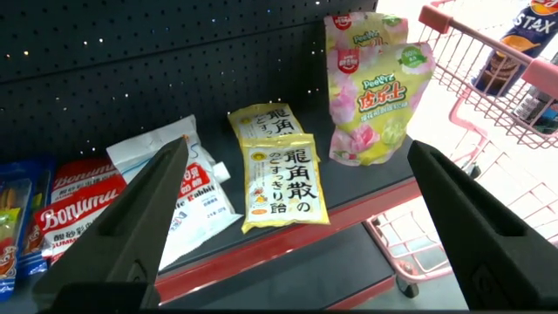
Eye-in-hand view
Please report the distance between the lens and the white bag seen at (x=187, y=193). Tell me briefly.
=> Roughly 43.7 cm.
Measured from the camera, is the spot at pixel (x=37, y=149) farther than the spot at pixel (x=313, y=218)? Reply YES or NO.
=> YES
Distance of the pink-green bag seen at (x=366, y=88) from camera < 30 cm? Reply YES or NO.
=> NO
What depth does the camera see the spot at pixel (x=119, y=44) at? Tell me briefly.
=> Estimated at 44.0 cm.
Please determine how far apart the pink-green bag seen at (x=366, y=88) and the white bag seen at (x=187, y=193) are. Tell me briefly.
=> Somewhere around 31.8 cm.
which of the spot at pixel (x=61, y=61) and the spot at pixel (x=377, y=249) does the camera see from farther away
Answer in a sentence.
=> The more distant is the spot at pixel (x=377, y=249).
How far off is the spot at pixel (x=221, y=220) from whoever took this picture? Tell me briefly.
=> Roughly 43.1 cm.
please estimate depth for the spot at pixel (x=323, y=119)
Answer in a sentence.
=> It's roughly 60.6 cm from the lens.
